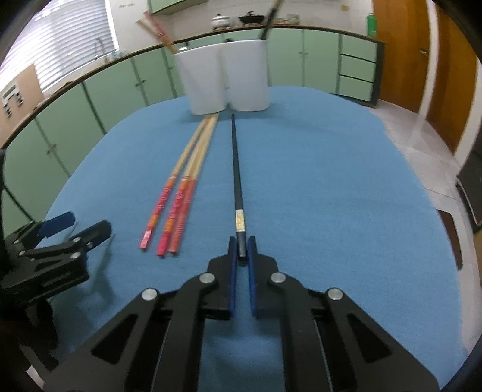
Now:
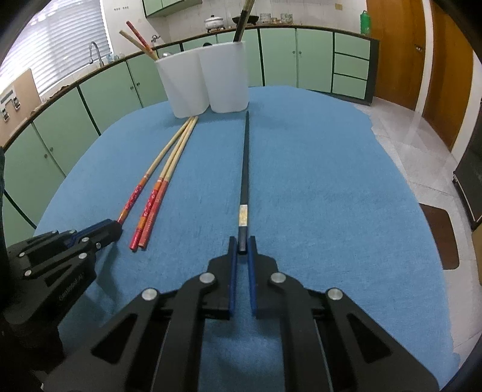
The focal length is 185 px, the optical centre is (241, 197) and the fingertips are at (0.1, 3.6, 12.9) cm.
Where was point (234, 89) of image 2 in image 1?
[256, 87]
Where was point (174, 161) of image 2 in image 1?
[201, 159]
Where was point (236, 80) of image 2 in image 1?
[258, 77]
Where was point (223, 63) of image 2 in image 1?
[246, 59]
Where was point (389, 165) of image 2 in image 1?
[403, 167]
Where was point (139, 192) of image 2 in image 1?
[169, 193]
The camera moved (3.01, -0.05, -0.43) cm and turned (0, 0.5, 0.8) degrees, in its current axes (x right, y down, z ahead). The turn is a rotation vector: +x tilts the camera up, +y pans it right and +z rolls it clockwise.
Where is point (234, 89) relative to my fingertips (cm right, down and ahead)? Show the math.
Same point in image 1: (256, 87)
Lens distortion: too large to triangulate
Depth ≈ 26.1 cm
Right of the camera ≈ -1.2 cm
Down from the camera ≈ -17.4 cm
From the fingertips = (right, down, depth) − fingertips = (-1.2, -17.4, 26.1) − (0.1, 3.6, 12.9) = (-1.3, -21.0, 13.2) cm
Between the fingers? no
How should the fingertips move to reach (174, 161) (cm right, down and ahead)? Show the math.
Same point in image 1: (201, 159)
Lens distortion: too large to triangulate
Depth ≈ 21.0 cm
Right of the camera ≈ -8.1 cm
Down from the camera ≈ -4.4 cm
From the fingertips = (right, down, depth) − fingertips = (-8.1, -4.4, 21.0) − (0.1, 3.6, 12.9) = (-8.2, -8.0, 8.1) cm
Between the fingers? no
